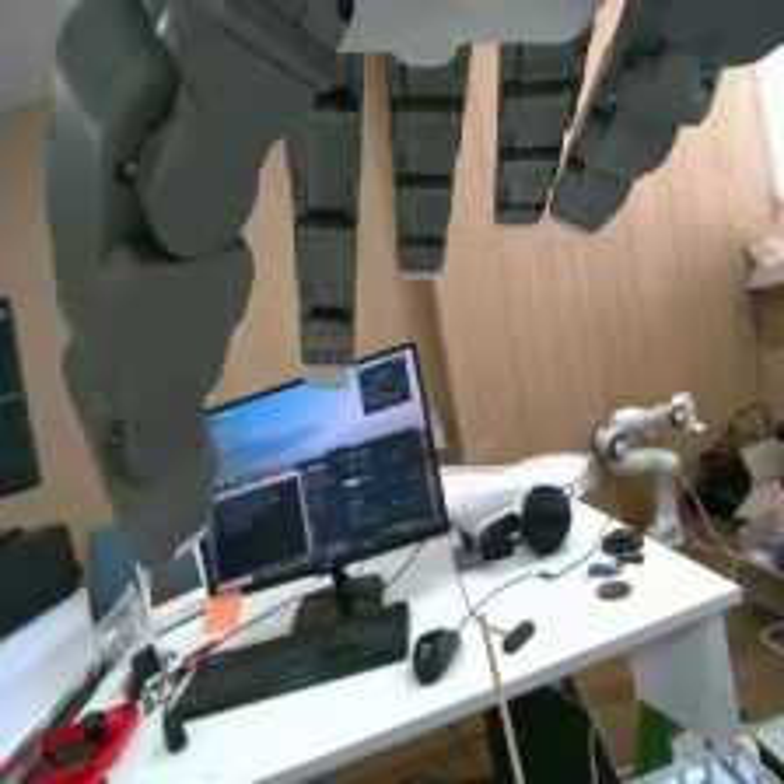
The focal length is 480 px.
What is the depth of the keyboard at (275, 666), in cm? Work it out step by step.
Physical size ≈ 43.3 cm
Opposite edges: (182, 693), (408, 629)
Size in pixels = √((408 − 182)² + (693 − 629)²) = 235 px
Distance = focal length × physical size / size in pixels = 480 × 43.3 / 235 = 88.4 cm
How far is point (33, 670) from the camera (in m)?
1.030
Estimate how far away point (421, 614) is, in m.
0.935
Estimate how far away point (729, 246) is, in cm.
287.4
